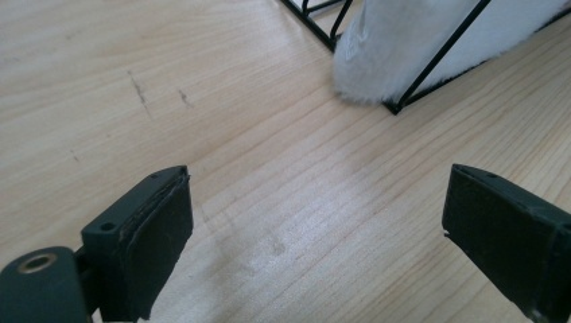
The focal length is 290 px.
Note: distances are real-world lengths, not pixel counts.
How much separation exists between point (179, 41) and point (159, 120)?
6.4 cm

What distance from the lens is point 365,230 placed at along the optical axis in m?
0.13

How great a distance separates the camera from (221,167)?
0.492 ft

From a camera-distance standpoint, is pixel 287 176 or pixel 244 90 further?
pixel 244 90

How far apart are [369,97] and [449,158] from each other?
0.172ft

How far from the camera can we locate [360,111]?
0.540 ft

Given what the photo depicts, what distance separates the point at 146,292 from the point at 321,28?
0.18 m

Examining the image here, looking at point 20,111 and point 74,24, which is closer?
point 20,111

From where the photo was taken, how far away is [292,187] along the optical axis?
5.68 inches

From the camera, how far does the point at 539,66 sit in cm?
17.8

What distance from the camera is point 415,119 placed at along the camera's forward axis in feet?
0.53

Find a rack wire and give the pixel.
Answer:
[437,61]

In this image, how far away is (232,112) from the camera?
0.17 metres

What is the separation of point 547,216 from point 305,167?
0.324ft

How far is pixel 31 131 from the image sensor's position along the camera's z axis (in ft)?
0.53

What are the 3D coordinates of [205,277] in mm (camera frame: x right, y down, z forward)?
(-35, 50, 126)

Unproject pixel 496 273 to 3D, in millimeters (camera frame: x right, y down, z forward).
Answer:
(55, 29, 75)
